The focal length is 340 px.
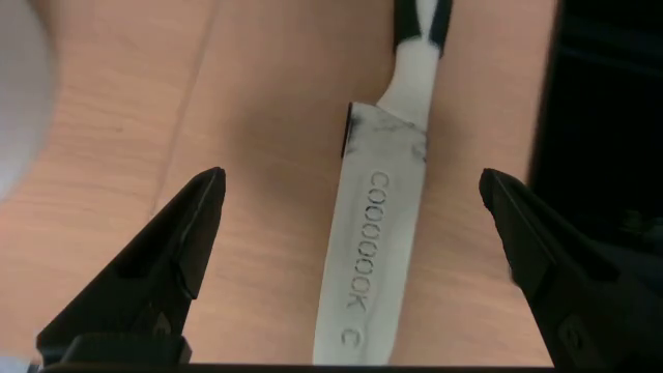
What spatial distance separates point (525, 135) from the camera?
0.182 metres

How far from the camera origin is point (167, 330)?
0.079m

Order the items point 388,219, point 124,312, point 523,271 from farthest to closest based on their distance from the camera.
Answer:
point 388,219 → point 523,271 → point 124,312

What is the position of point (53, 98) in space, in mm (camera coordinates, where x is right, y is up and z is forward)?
(-136, 43, 165)

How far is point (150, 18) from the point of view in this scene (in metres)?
0.172

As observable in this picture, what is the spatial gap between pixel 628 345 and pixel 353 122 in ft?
0.416

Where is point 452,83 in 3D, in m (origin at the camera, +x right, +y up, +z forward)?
(0.066, 0.056, 0.183)

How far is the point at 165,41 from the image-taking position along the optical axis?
0.173 metres

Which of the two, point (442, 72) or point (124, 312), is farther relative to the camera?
point (442, 72)

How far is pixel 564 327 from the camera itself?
81 mm

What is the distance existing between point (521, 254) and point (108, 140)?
7.30 inches

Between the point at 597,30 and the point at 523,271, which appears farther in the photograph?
the point at 597,30

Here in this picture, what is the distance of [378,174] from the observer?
162 mm

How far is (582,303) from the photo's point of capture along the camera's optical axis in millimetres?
75

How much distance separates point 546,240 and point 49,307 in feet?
0.698

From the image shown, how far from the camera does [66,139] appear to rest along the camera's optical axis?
6.48 inches

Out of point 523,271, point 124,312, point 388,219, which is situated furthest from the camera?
point 388,219

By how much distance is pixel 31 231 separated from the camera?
0.532 ft

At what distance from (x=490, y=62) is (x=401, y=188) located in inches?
3.52

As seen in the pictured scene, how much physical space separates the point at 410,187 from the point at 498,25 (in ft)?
0.351

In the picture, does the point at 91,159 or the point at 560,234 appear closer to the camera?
the point at 560,234

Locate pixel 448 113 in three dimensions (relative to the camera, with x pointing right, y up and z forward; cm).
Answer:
(6.4, 3.9, 18.2)

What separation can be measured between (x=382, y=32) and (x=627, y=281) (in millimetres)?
158
